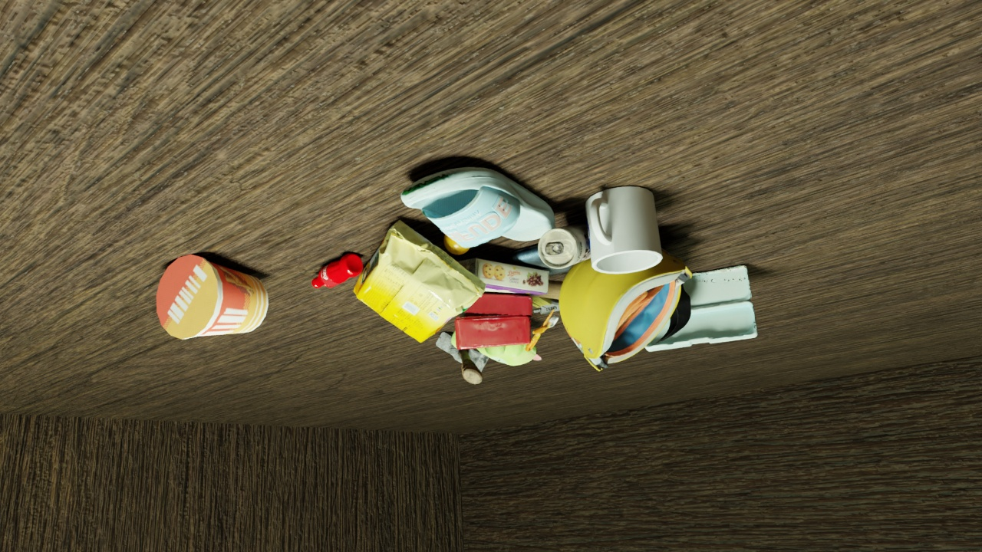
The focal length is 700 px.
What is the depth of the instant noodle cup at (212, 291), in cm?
109.2
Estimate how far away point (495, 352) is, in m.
1.429
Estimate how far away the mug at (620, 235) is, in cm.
92.4
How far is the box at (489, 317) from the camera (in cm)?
118.3
